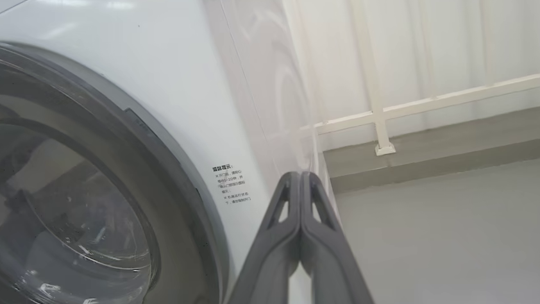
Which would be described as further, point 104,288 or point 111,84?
point 104,288

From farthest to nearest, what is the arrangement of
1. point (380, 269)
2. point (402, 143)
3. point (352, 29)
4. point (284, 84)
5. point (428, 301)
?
point (402, 143)
point (352, 29)
point (380, 269)
point (428, 301)
point (284, 84)

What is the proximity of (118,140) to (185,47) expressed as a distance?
97mm

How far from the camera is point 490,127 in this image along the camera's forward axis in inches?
41.23

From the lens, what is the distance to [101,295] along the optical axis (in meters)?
0.479

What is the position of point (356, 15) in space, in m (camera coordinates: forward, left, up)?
(0.915, -0.263, 0.414)

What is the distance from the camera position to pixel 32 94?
0.282 meters

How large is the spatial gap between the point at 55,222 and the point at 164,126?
0.993ft

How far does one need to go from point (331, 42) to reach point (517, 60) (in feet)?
1.998

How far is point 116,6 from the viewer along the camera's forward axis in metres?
0.265

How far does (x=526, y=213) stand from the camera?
2.458ft

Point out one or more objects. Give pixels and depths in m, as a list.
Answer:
- white railing (462, 97): 0.954 m

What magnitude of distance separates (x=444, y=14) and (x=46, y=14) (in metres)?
1.039

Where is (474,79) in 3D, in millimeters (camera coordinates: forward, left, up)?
(991, -685, 242)

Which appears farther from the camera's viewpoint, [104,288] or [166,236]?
[104,288]

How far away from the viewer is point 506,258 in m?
0.660

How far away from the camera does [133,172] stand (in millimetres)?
291

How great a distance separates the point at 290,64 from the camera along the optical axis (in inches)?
20.72
